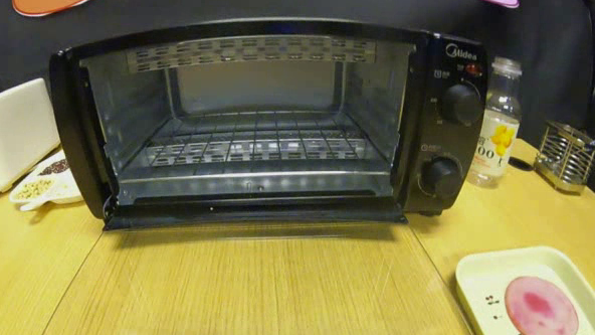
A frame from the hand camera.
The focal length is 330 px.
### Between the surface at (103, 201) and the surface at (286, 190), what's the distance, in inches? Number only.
6.5

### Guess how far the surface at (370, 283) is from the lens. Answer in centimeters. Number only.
21.4

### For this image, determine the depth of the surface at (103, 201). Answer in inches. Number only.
9.7

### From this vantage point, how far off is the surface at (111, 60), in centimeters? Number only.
22.9

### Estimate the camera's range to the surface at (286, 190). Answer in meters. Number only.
0.267

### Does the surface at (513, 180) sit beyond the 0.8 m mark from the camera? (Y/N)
N

